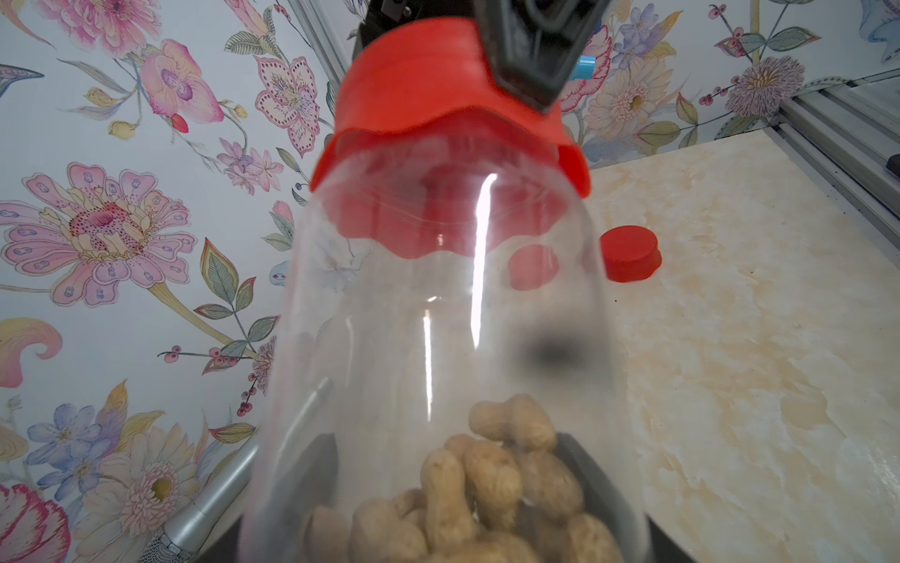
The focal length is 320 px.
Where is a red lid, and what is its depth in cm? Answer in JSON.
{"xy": [633, 259], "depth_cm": 36.9}
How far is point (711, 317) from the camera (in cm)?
31.6
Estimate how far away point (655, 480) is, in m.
0.24
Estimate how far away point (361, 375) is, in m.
0.06
